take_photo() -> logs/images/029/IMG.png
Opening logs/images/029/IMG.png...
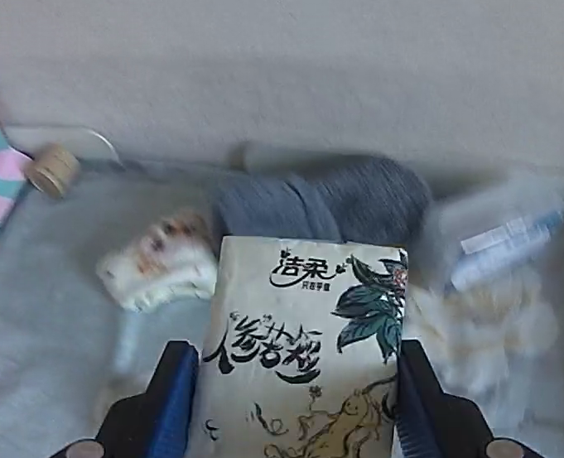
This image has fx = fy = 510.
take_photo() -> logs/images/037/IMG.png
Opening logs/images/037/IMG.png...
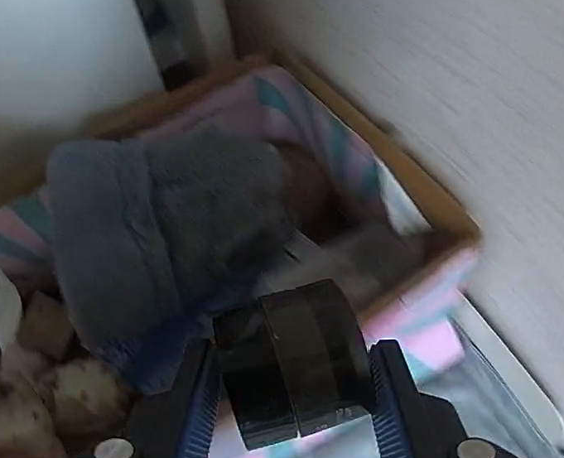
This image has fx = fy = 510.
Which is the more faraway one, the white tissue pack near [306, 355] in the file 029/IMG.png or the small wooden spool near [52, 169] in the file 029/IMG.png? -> the small wooden spool
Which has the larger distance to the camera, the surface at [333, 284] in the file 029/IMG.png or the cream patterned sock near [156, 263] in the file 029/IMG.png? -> the cream patterned sock near [156, 263] in the file 029/IMG.png
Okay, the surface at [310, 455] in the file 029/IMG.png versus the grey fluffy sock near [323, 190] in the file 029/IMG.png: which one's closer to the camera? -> the surface at [310, 455] in the file 029/IMG.png
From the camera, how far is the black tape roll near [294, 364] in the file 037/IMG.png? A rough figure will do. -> 0.11 m
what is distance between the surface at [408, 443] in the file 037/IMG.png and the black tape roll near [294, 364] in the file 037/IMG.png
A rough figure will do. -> 0.04 m
